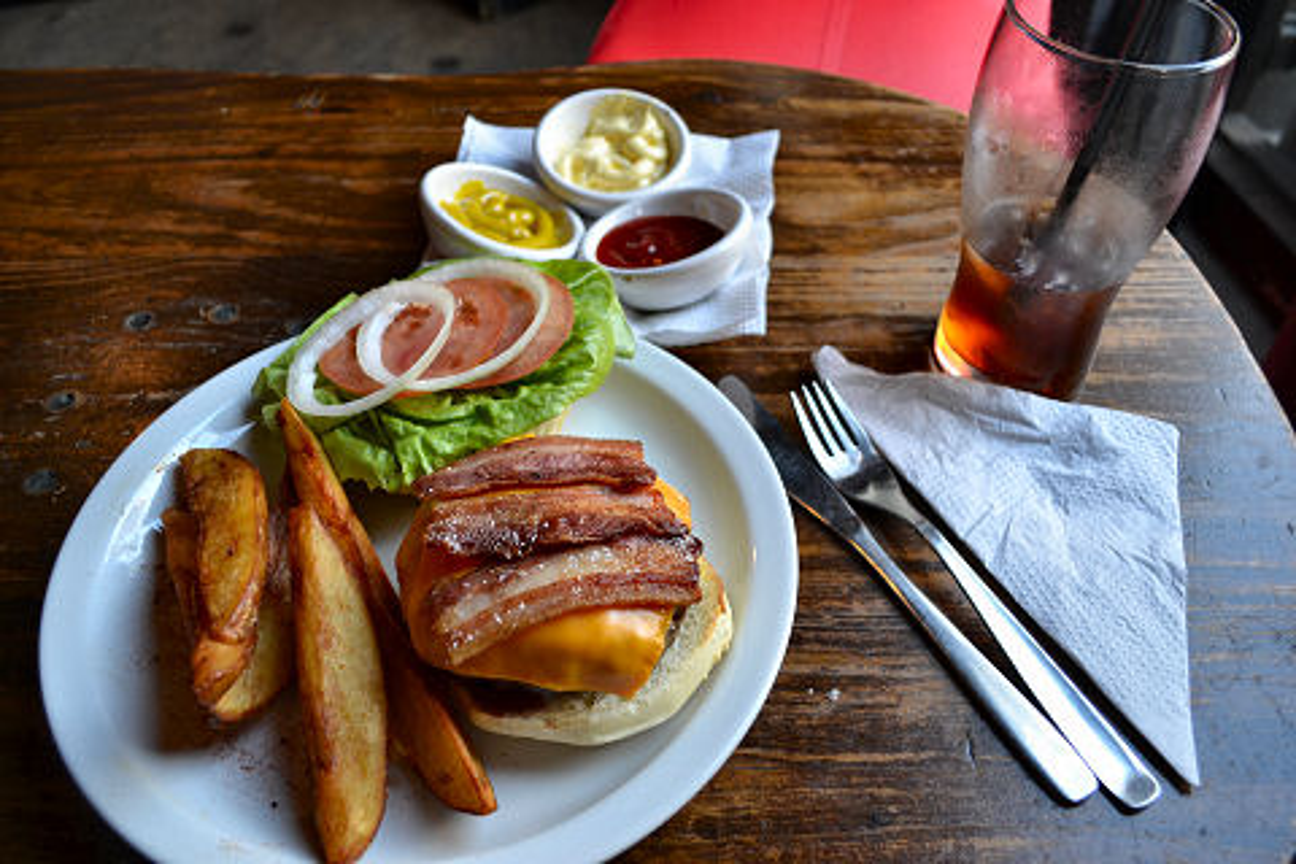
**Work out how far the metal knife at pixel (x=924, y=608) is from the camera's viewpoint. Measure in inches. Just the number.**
17.2

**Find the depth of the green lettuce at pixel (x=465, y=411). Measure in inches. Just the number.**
19.0

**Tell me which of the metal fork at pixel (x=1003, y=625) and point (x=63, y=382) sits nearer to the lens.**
metal fork at pixel (x=1003, y=625)

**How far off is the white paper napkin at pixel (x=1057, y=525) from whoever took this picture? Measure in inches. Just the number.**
18.0

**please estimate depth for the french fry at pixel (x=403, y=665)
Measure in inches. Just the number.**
15.3

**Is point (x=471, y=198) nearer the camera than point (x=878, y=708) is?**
no

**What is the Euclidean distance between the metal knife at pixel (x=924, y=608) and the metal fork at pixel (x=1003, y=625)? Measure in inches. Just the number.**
1.0

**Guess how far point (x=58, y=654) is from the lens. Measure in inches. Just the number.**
15.9

